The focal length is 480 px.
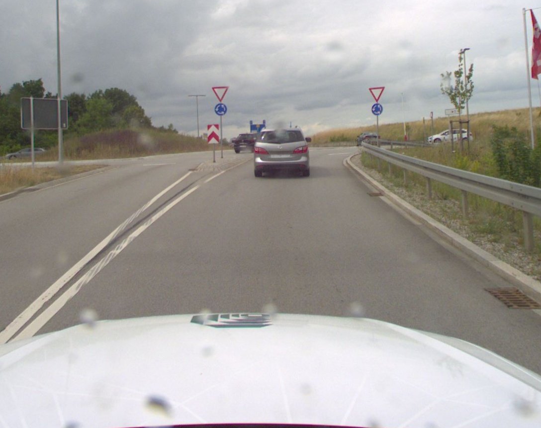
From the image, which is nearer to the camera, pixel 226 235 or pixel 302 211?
pixel 226 235

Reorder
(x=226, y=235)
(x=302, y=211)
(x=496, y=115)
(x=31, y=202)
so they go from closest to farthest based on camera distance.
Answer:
1. (x=226, y=235)
2. (x=302, y=211)
3. (x=31, y=202)
4. (x=496, y=115)

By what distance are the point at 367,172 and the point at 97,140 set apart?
30823 mm

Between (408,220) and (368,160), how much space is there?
9.17 m

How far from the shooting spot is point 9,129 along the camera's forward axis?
6205 centimetres

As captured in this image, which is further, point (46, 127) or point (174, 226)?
point (46, 127)

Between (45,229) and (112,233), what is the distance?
4.17ft

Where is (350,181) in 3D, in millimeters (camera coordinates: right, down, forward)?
(2225, -983, 14238)

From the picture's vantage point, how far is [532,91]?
24.0m

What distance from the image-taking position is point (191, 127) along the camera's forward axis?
19082 millimetres

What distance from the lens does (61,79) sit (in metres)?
19.3

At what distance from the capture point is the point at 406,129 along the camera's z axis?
6675 centimetres

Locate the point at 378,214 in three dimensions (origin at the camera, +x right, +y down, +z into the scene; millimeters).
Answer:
(1887, -32, 9004)

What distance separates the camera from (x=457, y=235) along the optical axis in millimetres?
6987

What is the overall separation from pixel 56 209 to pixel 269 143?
6.75 metres

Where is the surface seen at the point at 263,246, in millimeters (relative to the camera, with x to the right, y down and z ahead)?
(-133, 395, 6643)

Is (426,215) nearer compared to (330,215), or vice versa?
(426,215)

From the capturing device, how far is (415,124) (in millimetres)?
71227

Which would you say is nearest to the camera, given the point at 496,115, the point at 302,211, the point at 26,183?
the point at 302,211

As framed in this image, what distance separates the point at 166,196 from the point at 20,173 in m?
5.31

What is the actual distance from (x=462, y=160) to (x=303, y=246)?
15.6 m

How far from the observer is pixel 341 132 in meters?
72.2

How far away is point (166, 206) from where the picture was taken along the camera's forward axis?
9.79 m
